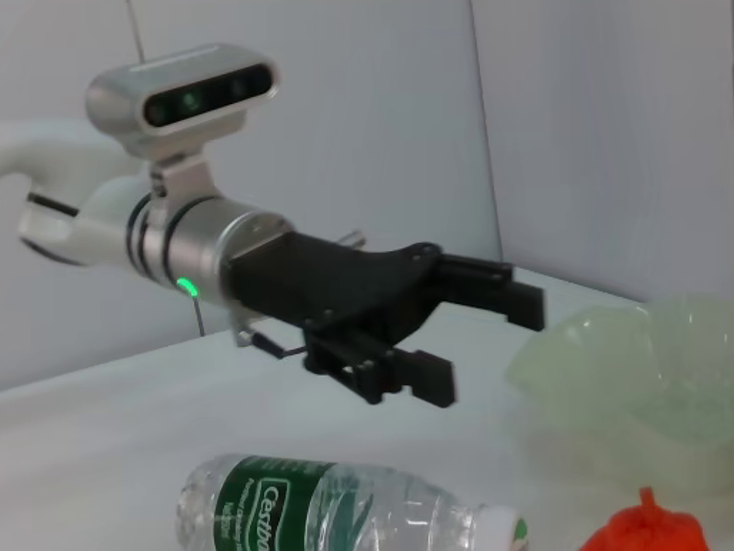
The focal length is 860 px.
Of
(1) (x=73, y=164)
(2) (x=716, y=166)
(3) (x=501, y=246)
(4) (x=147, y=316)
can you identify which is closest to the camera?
(1) (x=73, y=164)

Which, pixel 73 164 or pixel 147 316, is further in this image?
pixel 147 316

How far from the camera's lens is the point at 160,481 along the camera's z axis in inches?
23.29

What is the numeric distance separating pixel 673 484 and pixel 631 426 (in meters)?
0.050

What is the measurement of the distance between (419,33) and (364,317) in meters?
0.636

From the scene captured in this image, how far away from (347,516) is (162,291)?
21.38 inches

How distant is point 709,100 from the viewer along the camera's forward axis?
654 mm

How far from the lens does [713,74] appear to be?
2.111 feet

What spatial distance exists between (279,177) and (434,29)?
0.238 metres

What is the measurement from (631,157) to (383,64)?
305 mm

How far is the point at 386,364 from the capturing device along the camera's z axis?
353 mm

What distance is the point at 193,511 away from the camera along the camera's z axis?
1.482 feet

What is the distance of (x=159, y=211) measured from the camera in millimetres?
442

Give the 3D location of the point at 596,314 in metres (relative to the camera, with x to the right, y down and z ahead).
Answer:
(0.160, 0.028, 0.600)

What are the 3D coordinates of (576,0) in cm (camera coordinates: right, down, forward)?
(19.0, -24.9, 77.5)

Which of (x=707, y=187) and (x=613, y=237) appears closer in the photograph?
(x=707, y=187)

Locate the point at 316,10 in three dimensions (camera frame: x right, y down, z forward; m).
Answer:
(-0.052, -0.274, 0.893)

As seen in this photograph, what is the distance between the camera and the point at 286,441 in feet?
2.036

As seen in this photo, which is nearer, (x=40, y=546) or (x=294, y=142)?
(x=40, y=546)

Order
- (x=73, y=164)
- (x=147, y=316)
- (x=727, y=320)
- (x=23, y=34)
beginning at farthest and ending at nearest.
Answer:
(x=147, y=316)
(x=23, y=34)
(x=727, y=320)
(x=73, y=164)

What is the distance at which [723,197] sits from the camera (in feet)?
2.191

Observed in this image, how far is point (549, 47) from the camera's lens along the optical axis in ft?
2.732

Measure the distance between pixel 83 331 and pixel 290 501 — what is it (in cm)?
52.8
